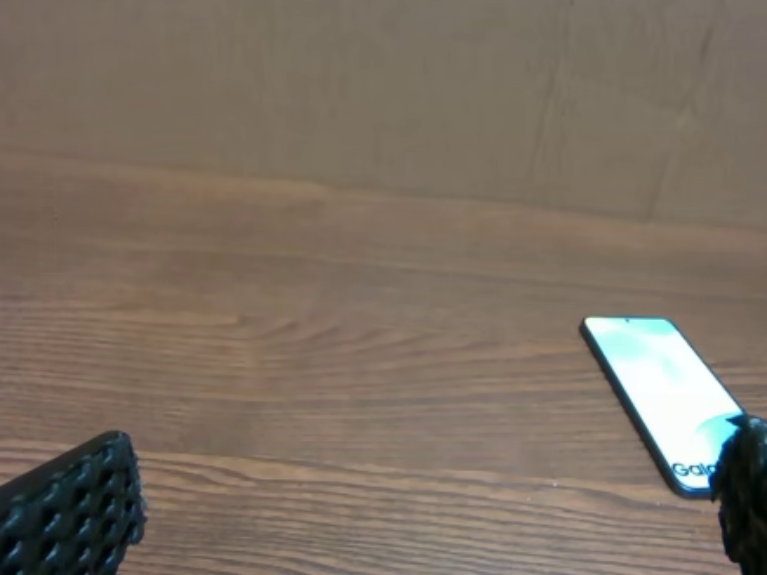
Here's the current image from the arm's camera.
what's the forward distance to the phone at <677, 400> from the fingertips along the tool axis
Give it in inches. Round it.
8 inches
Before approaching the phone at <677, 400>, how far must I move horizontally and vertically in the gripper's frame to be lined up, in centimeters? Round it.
right: 17 centimeters; down: 17 centimeters
